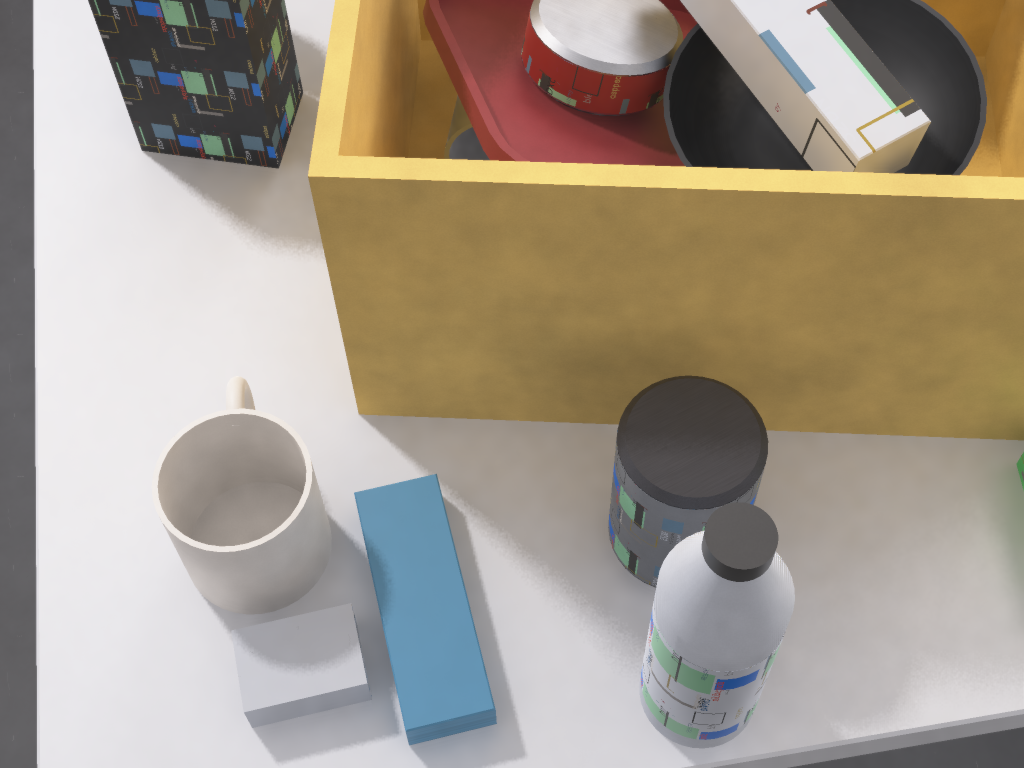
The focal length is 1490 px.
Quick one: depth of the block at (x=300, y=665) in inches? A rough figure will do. 30 inches
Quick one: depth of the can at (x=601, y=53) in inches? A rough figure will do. 31 inches
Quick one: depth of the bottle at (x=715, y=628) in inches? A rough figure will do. 25 inches
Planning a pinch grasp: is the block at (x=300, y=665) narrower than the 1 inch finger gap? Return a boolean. false
